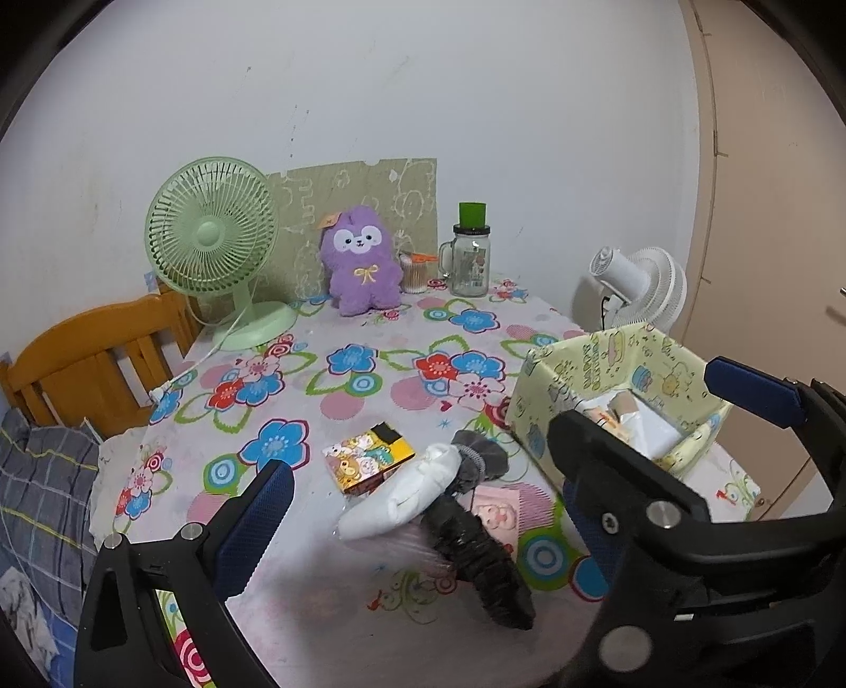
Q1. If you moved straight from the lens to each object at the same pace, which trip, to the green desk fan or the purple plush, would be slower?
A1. the purple plush

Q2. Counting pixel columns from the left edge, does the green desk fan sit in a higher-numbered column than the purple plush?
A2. no

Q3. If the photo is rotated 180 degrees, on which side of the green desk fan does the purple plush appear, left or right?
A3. left

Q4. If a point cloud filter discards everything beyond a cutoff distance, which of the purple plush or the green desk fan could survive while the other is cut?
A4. the green desk fan

